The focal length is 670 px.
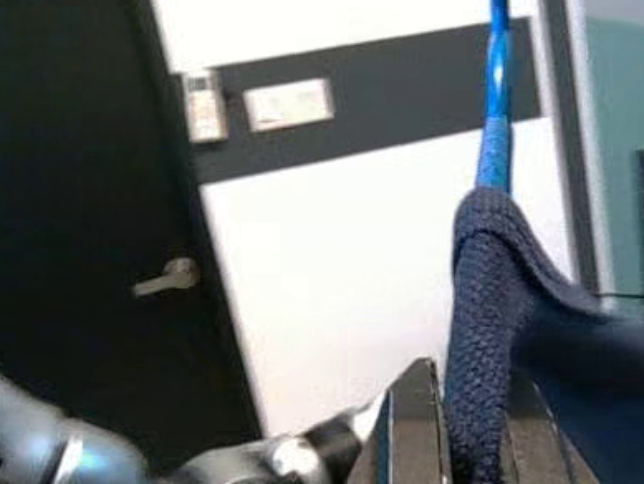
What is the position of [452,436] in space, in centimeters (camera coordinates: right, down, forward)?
(1.5, 2.3, 7.7)

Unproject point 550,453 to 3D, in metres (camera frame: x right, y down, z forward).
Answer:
(0.026, 0.024, 0.073)

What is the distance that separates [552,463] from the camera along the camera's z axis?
7.2 centimetres

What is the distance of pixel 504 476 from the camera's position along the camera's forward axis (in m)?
0.073

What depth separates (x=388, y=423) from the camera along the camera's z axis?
7.8 cm

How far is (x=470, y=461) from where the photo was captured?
0.247 feet

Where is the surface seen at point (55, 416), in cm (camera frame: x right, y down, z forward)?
(-12.9, 8.5, 33.7)

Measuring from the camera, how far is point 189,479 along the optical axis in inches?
14.84

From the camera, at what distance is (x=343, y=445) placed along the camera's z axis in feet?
1.317

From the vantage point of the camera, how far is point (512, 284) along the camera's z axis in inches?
3.64

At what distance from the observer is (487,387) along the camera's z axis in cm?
8.0

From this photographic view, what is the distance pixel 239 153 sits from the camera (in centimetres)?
128.3

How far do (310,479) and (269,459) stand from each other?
2.7cm
